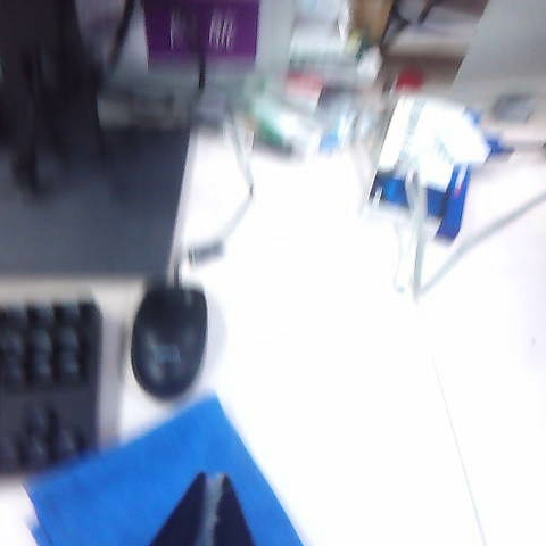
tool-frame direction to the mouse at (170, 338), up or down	Down.
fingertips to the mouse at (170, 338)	31.7 cm.
